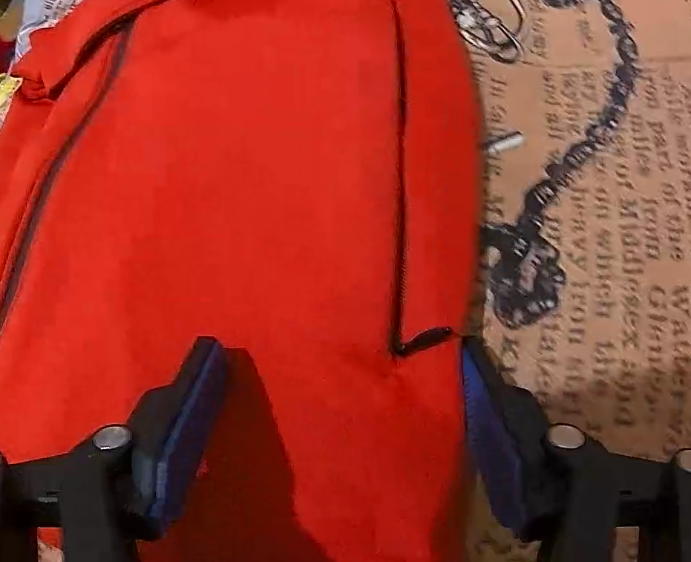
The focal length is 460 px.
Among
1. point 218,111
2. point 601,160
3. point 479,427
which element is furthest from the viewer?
point 218,111

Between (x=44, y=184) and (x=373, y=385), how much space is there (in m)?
0.188

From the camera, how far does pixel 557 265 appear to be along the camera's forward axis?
130mm

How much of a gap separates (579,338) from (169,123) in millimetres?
167

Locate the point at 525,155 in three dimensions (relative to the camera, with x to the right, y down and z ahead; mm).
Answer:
(63, -42, 145)

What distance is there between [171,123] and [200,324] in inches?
3.52

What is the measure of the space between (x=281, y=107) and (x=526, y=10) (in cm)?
12.0

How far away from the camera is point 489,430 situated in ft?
0.290

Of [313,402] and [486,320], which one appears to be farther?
[486,320]

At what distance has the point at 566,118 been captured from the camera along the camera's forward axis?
14.5 centimetres

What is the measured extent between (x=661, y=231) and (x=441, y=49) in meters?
0.100

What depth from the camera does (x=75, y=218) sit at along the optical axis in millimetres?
166

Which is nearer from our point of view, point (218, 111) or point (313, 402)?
point (313, 402)

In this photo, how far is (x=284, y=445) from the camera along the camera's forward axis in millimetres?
108

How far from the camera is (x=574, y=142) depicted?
14.1 centimetres

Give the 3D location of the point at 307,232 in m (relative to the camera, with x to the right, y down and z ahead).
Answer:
(-0.011, -0.014, 0.128)

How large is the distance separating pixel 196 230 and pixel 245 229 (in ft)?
0.061

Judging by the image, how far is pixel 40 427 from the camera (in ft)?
0.416

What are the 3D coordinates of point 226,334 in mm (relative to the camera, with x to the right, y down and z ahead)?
(-33, 15, 123)

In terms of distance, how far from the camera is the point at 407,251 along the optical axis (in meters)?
0.120

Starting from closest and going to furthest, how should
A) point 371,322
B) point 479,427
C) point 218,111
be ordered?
1. point 479,427
2. point 371,322
3. point 218,111

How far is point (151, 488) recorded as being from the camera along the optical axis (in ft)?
0.225
